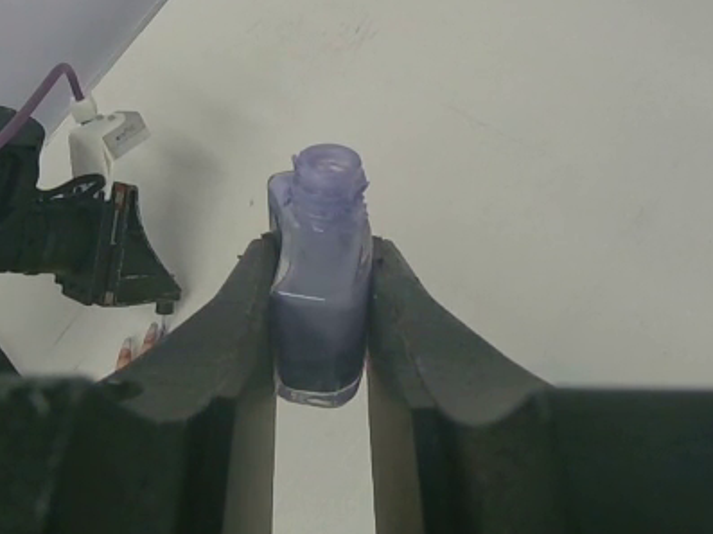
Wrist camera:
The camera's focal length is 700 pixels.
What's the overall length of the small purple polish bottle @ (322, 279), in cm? I make the small purple polish bottle @ (322, 279) about 4.8 cm.
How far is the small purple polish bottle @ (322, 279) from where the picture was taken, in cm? 11.9 cm, roughly.
